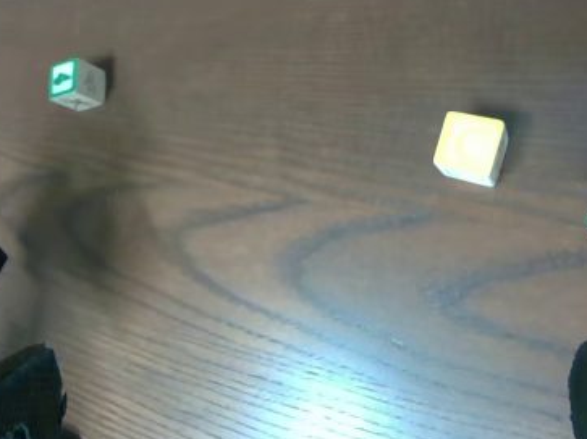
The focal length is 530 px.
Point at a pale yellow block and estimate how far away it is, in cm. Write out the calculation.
Position in the image: (471, 141)
Opposite edges: (439, 140), (504, 155)
Size in the image = sqrt((504 - 439)**2 + (155 - 140)**2) = 67 px
Actual size ~ 3.2 cm
Depth = focal length * actual size / size in the image = 530 * 3.2 / 67 = 25.3 cm
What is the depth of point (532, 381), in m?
0.259
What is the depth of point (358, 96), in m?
0.327
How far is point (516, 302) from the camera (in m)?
0.269
